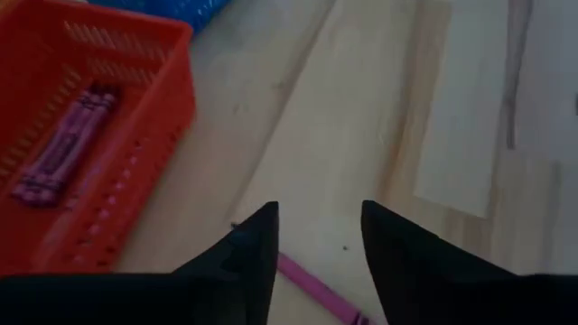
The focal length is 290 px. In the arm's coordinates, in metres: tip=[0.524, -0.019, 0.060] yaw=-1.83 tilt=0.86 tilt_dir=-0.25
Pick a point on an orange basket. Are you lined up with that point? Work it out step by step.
Orange basket: pixel (73, 43)
Where the gripper would land if it went straight down: (313, 248)
Gap right in the image ≈ -0.151 m
Gap up in the image ≈ 0.119 m
Image right, in the arm's axes = (cos(yaw), sin(yaw)) = (cos(-1.83), sin(-1.83)) = (-0.256, -0.967)
Image up, in the arm's axes = (-sin(yaw), cos(yaw)) = (0.967, -0.256)
Move = gap right * image right + gap up * image up = -0.151 * (-0.256, -0.967) + 0.119 * (0.967, -0.256) = (0.154, 0.116) m
Target = tip + move = (0.524, -0.019) + (0.154, 0.116) = (0.678, 0.097) m
Length of the move = sqrt(0.154^2 + 0.116^2) = 0.193 m
Lined up (within 0.02 m)? 0.193 >= 0.02, so no
